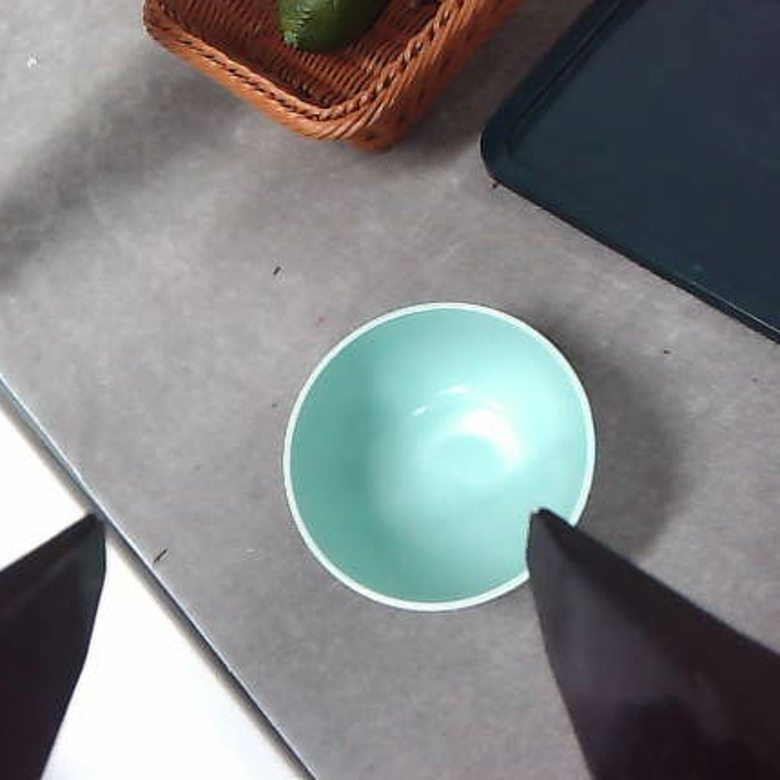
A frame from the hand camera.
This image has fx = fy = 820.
To steer the gripper toward the avocado, which vertical direction in the image is correct? Answer: up
Does pushing the gripper 20 in ahead make its fingertips overshoot the avocado? Answer: yes
The avocado is the goal: which vertical direction on screen gets the turquoise ceramic bowl at [439, 427] there? Answer: up
To line up with the turquoise ceramic bowl at [439, 427], does the gripper go right or left? Answer: right
